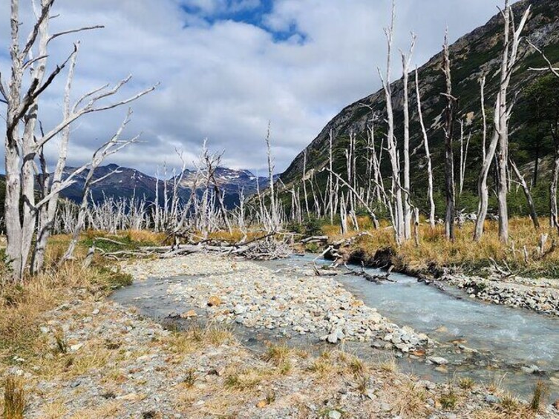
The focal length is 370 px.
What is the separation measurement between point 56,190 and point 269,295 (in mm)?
6676

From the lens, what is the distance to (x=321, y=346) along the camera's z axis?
712 cm

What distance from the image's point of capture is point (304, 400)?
4610 mm

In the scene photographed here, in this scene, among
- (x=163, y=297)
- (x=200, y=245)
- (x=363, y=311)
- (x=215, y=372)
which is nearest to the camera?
(x=215, y=372)

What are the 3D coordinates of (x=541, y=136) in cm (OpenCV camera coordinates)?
(2967, -823, 4069)

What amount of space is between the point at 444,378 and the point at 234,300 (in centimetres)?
638

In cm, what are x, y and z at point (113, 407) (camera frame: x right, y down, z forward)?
(-195, 233, 435)

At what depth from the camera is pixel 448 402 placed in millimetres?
4513

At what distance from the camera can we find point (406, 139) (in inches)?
761

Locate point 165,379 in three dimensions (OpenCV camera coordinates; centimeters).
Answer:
(-159, 239, 519)

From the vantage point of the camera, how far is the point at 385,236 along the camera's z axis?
819 inches

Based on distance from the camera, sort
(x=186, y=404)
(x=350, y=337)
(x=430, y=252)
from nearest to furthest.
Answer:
(x=186, y=404) → (x=350, y=337) → (x=430, y=252)

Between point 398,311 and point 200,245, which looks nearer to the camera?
point 398,311

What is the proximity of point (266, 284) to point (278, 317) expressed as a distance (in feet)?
13.1

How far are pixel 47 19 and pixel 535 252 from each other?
17302 millimetres

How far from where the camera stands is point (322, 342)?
24.3 feet

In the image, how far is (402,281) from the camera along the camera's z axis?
1429 centimetres

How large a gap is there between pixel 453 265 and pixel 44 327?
44.8 feet

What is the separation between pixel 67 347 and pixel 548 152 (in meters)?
64.5

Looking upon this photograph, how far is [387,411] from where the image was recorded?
4.36m

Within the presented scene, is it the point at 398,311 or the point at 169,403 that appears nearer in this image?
the point at 169,403

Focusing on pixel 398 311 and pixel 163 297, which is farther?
pixel 163 297

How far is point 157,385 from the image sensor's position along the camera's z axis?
4.98m
